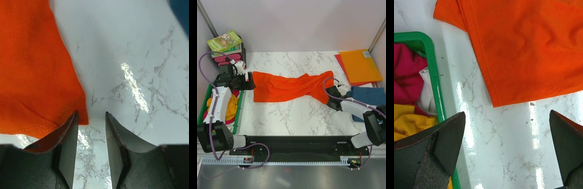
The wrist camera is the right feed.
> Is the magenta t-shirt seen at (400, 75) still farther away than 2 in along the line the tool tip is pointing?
yep
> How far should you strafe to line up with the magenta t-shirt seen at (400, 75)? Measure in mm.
Probably 165 mm to the left.
